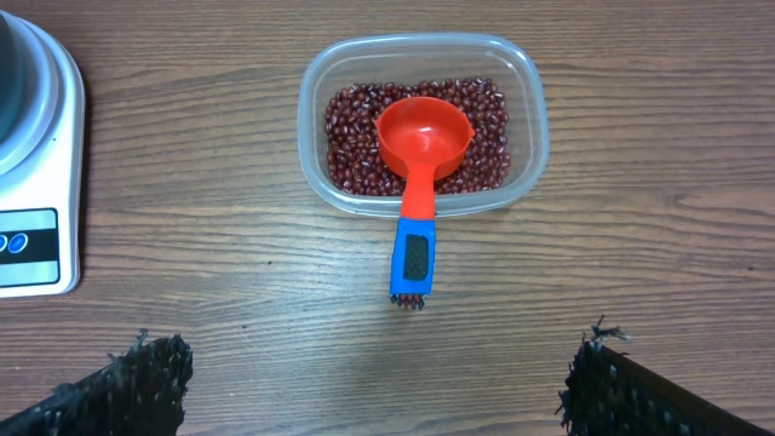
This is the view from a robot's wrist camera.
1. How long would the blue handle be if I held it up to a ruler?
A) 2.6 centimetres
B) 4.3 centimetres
B) 4.3 centimetres
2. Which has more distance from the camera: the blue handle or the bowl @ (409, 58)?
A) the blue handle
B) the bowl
B) the bowl
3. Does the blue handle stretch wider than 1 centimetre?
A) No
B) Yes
B) Yes
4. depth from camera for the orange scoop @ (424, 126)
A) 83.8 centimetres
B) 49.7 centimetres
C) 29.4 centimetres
C) 29.4 centimetres
